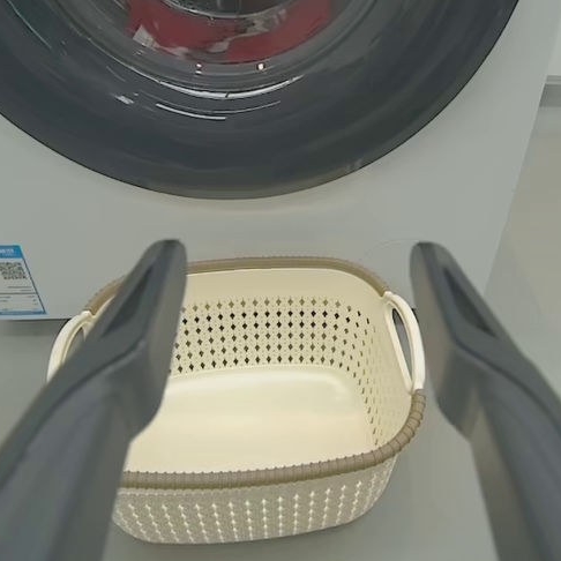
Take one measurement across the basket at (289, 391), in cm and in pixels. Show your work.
Real size ≈ 24.3 cm
Endpoints: (240, 540), (333, 260)
Apparent size = √((333 - 240)² + (540 - 260)²) = 295 px
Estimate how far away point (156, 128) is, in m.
0.459
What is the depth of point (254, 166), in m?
0.474
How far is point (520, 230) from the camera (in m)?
0.821
